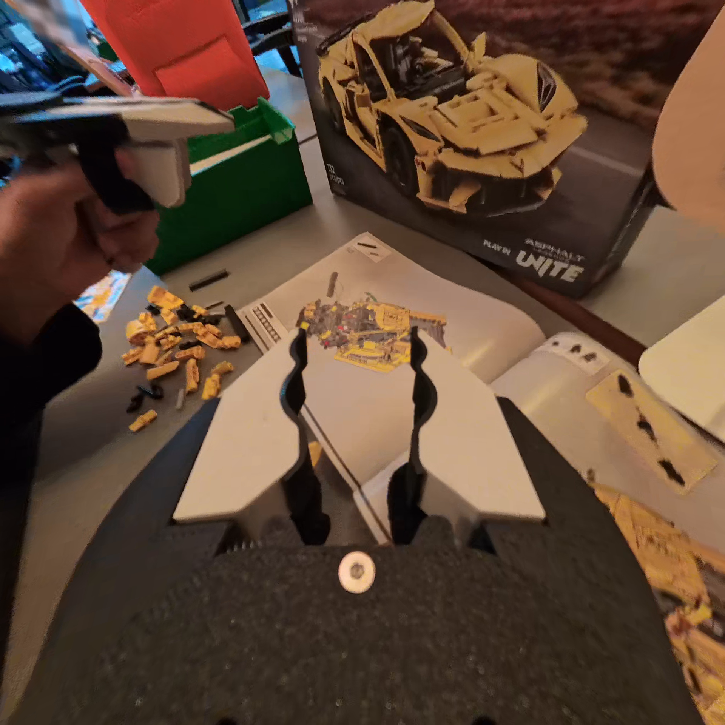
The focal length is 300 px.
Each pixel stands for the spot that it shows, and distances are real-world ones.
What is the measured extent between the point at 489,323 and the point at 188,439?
0.227 metres

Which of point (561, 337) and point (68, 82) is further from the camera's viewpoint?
point (68, 82)

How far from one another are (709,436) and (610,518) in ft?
0.707

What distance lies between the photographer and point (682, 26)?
0.142 meters

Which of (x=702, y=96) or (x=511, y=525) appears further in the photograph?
(x=702, y=96)

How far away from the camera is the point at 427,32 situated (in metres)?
0.229

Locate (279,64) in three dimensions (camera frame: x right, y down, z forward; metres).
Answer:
(-0.393, -1.421, 1.450)

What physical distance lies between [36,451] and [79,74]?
11.442 ft

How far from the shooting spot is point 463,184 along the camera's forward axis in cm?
28.4

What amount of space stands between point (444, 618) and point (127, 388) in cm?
40.1

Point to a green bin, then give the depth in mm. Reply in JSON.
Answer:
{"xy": [235, 188], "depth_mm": 413}

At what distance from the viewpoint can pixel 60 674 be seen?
0.139ft

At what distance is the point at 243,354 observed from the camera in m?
0.329

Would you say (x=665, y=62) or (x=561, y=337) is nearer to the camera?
(x=665, y=62)

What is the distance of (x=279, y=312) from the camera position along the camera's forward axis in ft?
1.138

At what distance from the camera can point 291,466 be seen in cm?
7.1

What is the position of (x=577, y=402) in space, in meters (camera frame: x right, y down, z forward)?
(0.135, 0.025, 0.191)

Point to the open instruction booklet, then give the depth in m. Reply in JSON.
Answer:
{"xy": [392, 384], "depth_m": 0.237}

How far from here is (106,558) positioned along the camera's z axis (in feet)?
0.180
